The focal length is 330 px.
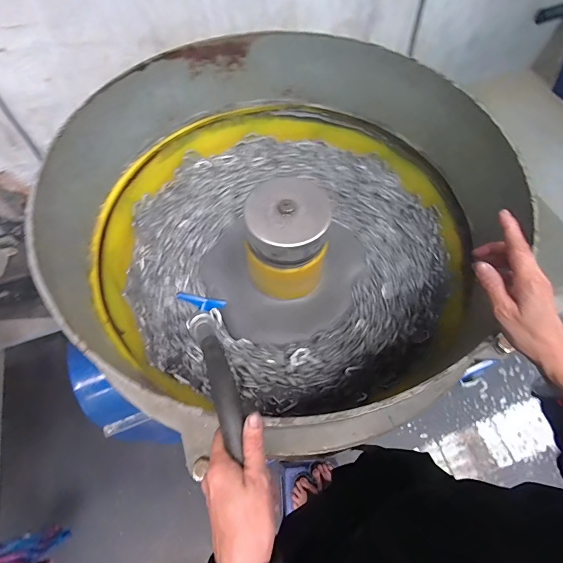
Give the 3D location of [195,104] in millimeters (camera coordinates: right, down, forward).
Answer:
(-187, -388, 721)

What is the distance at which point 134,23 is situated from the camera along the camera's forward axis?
1173mm

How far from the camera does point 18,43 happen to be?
1.102 meters

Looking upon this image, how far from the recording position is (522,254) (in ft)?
1.071

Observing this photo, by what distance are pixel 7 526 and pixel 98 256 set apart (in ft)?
4.098

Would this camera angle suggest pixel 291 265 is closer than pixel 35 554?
Yes

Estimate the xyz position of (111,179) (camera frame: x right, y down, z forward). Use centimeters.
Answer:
(-33.1, -19.7, 63.9)

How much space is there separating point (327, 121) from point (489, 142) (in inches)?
15.15

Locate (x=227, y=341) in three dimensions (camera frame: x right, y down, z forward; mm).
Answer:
(-108, 119, 660)

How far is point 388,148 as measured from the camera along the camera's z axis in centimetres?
76.0

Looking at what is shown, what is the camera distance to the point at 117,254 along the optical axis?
0.657 metres

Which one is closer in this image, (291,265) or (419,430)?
(291,265)

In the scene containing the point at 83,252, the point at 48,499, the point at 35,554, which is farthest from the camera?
the point at 48,499

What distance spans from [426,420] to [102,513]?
1539 millimetres

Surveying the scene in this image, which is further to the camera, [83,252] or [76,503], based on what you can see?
[76,503]

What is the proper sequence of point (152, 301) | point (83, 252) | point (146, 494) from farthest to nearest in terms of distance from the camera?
point (146, 494)
point (152, 301)
point (83, 252)

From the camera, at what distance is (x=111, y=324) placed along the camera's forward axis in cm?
54.5

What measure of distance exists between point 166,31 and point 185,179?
837 mm

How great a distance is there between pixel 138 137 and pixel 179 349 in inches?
17.16

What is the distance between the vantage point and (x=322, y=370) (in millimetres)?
603

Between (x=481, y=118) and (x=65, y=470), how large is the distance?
190.3 centimetres

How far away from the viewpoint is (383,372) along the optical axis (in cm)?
58.7

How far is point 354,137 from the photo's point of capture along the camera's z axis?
80.0cm
